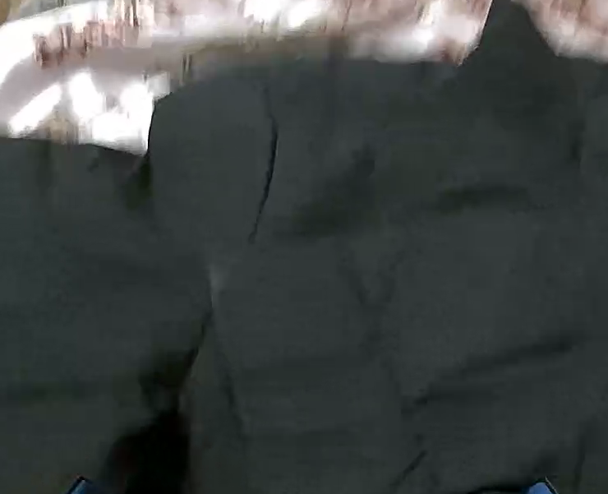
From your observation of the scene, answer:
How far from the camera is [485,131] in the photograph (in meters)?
0.24

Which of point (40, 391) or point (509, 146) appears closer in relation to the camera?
point (40, 391)

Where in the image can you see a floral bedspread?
[90, 93]

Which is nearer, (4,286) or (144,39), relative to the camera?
(4,286)

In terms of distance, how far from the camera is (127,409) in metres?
0.13

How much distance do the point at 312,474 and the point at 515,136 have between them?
21.1 centimetres

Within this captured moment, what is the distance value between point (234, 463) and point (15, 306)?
92mm

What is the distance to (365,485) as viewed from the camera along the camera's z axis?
4.39 inches

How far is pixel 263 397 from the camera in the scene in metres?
0.13

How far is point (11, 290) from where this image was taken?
0.15 m

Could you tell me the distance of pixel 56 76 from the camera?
0.32 meters

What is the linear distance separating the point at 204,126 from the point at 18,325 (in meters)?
0.11

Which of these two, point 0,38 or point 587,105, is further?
point 0,38

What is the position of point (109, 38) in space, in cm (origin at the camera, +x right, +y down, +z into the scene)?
(-14.2, -16.0, 33.6)

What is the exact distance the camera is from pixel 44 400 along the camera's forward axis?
0.417 feet

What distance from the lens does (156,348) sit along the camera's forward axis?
5.59 inches

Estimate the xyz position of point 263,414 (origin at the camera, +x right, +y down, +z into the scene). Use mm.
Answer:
(-11, 43, 125)

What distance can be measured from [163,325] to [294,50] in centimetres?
30.1

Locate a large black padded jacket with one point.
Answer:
(403, 296)
